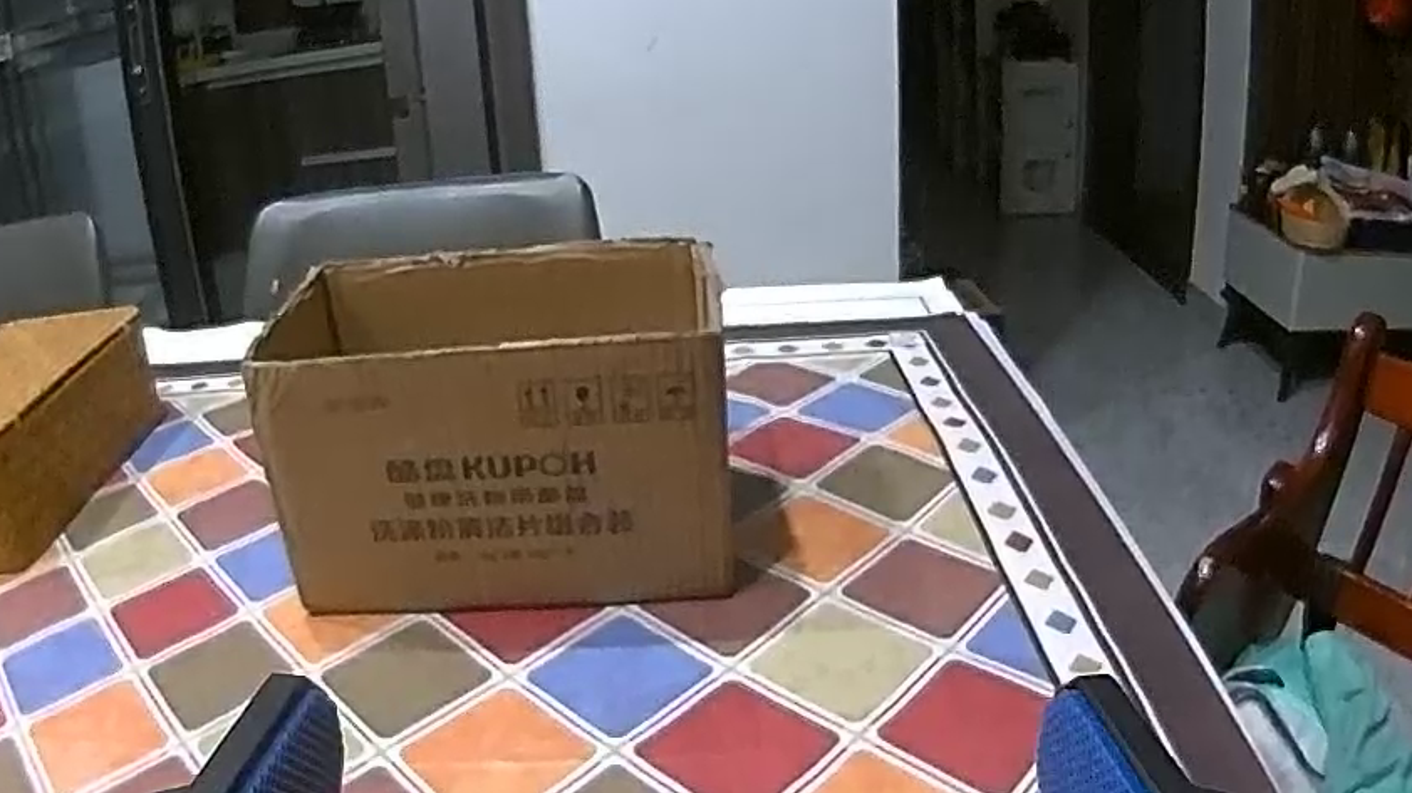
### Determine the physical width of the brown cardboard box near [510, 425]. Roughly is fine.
About 0.23 m.

